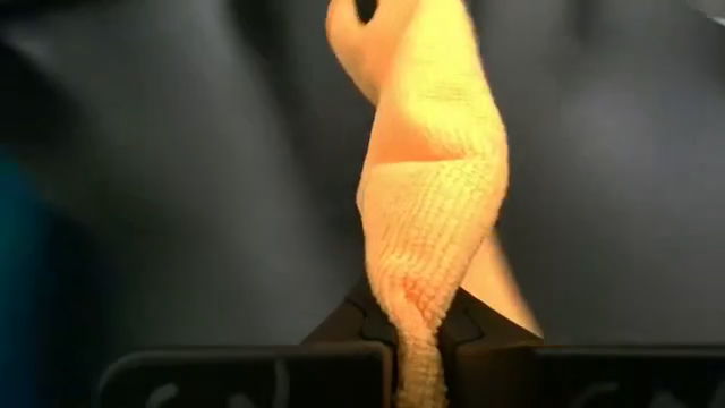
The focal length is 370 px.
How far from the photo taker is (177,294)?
0.656ft

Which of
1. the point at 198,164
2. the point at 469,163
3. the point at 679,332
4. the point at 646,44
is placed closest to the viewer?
the point at 469,163

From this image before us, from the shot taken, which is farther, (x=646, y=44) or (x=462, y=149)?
(x=646, y=44)

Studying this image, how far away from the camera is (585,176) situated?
23.7cm

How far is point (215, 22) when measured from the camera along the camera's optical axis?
1.184ft

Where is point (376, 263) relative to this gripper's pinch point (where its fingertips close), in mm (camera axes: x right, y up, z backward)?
(-8, 6, 26)

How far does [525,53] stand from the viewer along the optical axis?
12.41 inches

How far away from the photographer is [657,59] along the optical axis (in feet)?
0.984

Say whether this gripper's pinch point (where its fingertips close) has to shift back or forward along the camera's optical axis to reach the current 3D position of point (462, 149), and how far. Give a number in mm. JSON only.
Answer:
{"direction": "back", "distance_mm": 22}

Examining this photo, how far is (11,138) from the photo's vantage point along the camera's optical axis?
27.3cm

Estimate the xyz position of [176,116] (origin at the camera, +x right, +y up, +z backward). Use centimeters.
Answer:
(-14.8, 7.2, -28.5)

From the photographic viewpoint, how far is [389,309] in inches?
2.77

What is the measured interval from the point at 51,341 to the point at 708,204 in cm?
37.3

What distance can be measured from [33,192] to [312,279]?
199 millimetres

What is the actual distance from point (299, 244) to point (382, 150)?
0.426ft

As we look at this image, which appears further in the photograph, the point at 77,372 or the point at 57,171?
the point at 57,171

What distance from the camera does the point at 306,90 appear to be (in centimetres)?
29.8

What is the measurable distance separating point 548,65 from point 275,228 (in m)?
0.261

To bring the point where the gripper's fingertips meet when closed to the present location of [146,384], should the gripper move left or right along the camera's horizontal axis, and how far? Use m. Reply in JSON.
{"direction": "left", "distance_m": 0.032}

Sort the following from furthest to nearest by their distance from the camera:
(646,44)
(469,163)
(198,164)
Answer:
(646,44), (198,164), (469,163)

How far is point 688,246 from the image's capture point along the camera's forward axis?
19.9 centimetres

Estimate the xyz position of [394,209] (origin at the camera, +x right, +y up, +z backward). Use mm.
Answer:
(7, 0, -87)

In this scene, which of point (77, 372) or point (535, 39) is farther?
point (535, 39)

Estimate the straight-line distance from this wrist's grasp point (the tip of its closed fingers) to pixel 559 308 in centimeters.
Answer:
12.0

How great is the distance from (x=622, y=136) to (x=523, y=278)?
0.460 ft

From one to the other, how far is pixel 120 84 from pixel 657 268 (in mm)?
407

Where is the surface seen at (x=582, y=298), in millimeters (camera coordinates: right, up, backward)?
(112, -47, -187)
